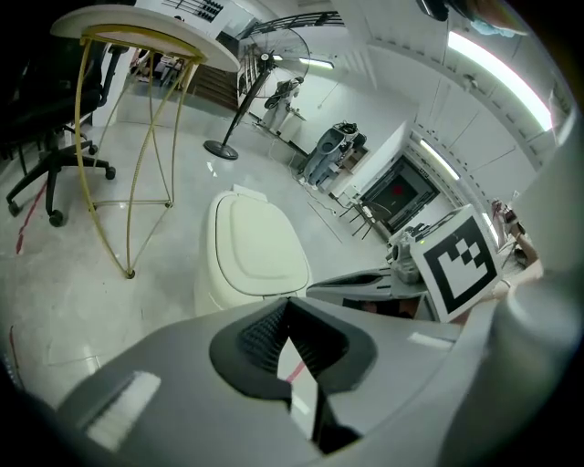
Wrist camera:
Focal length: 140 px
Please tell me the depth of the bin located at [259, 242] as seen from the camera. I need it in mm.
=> I'd say 255 mm.
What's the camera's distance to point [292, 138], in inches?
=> 129.3 in, roughly.
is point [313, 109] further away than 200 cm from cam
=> Yes.
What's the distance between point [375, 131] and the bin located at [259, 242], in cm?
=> I'd say 343.2 cm.
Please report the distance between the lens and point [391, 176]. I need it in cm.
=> I'd say 447.9 cm.
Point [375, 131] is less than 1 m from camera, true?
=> No.
